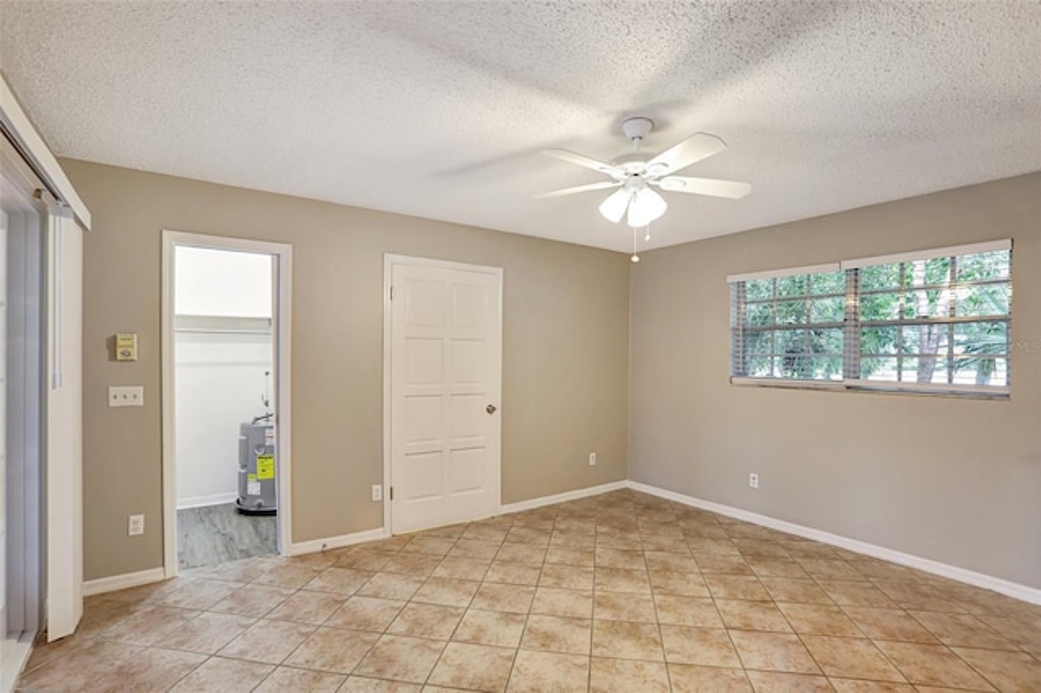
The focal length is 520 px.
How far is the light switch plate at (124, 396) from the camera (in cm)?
302.7
